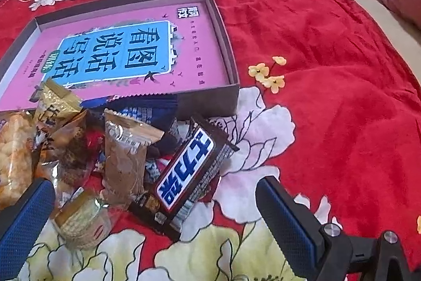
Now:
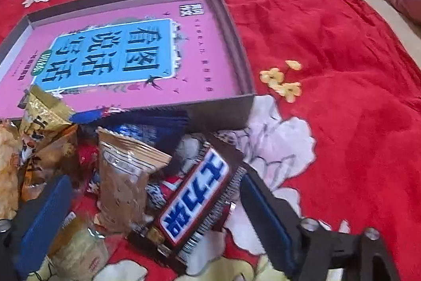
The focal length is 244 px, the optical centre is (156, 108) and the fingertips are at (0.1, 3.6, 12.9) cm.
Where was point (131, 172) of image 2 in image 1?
[131, 145]
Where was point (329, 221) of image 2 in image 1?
[308, 198]
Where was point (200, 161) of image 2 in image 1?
[190, 139]
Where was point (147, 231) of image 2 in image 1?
[145, 201]
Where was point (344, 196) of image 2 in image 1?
[324, 176]
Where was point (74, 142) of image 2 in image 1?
[83, 126]
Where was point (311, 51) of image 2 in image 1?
[297, 48]
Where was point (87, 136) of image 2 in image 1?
[94, 121]
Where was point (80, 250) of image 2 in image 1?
[86, 218]
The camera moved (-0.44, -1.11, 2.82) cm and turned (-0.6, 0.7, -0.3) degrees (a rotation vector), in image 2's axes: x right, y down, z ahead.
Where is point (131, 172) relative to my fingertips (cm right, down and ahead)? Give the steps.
In image 1: (131, 145)
Lens distortion: small
Without the rotation = (131, 145) rotated by (0.6, -0.7, 0.3) degrees = (128, 142)
Disparity in y = 142 - 172 = -30 px
Pixels from centre = 142 - 108 = 34 px
Depth = (focal length * move down - pixels from centre * move ahead) / disparity = (244 * (-1.11) - 34 * 2.82) / (-30) = (-270.84 - 95.88) / (-30) = -366.72 / (-30) = 12.2 cm
Right of the camera = (x - centre x) * depth / focal length = (131 - 156) * 12.2 / 244 = -1.2 cm
Down from the camera = (y - centre y) * depth / focal length = (172 - 108) * 12.2 / 244 = 3.2 cm
Offset = (right, down, depth) - fingertips = (-1.2, 3.2, 12.2) - (0.1, 3.6, 12.9) = (-1.3, -0.4, -0.7) cm
Between the fingers? yes
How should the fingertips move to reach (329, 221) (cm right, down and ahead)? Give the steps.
In image 1: (308, 198)
Lens distortion: too large to triangulate
Depth ~ 11.8 cm
Right of the camera ~ 11.4 cm
Down from the camera ~ 7.5 cm
Offset = (right, down, depth) - fingertips = (11.4, 7.5, 11.8) - (0.1, 3.6, 12.9) = (11.3, 3.9, -1.1) cm
Between the fingers? no
